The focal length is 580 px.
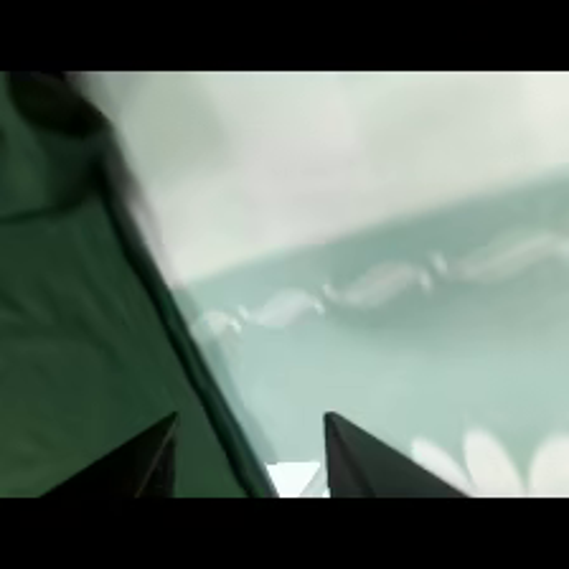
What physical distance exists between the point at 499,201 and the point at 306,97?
0.199 ft

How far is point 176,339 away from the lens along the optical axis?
0.24 m

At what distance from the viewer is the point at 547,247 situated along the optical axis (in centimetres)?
15.1

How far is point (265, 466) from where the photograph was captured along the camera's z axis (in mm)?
246

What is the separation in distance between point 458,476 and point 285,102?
134mm

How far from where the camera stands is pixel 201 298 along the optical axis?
22.3 cm

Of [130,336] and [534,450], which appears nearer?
[534,450]

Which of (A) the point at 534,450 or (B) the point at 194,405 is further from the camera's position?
(B) the point at 194,405

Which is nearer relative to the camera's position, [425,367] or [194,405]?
[425,367]

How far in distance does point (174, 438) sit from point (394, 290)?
0.268ft

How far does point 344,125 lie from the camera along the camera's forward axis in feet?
0.54

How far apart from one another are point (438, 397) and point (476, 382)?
14 mm

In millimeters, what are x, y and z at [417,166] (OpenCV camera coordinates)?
(46, -41, 159)

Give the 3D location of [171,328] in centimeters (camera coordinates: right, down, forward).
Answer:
(-3.1, 0.5, 24.0)

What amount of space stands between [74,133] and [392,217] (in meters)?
0.12

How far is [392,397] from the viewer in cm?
19.7

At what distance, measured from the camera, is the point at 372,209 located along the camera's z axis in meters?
0.17

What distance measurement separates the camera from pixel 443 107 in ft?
0.49

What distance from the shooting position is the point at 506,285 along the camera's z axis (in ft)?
0.53

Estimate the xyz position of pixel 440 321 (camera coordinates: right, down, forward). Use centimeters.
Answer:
(5.8, 0.2, 17.5)

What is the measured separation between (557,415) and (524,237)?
0.180 feet
